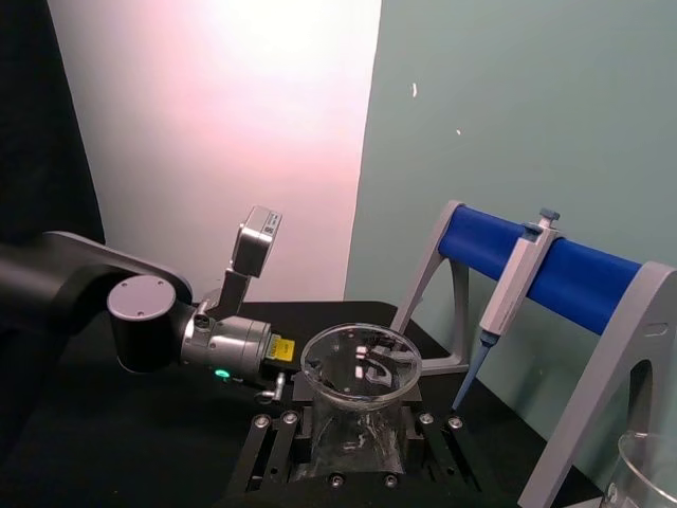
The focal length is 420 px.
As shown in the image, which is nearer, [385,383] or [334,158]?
[385,383]

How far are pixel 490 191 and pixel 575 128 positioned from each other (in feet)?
0.526

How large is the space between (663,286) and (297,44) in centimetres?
89.5

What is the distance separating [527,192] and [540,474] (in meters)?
0.361

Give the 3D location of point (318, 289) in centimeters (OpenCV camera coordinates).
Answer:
(-4.8, 10.1, 119.3)

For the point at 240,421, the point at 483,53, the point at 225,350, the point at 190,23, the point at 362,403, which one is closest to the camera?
the point at 362,403

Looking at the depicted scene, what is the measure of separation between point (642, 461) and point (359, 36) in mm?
972

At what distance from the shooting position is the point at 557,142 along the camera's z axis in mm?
527

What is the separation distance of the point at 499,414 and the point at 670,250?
11.83 inches

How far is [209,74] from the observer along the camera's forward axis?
943 mm

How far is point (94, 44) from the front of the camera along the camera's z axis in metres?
0.871

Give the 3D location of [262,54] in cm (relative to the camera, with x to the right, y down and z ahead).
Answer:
(-16.9, -46.2, 95.7)

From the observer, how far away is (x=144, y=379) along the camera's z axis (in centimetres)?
54.5

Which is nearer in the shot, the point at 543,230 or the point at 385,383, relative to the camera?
the point at 385,383

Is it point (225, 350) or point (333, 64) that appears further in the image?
point (333, 64)

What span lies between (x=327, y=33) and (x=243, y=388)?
32.50 inches

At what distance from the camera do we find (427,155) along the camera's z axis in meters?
0.808

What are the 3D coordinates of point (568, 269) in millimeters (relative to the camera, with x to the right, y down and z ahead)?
(224, 15, 399)

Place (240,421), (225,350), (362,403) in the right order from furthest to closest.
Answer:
(240,421) > (225,350) > (362,403)

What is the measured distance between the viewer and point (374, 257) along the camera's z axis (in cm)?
102.6

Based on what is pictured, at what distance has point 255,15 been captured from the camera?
3.040 feet

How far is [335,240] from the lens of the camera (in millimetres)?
1156

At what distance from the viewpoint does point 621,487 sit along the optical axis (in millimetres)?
339
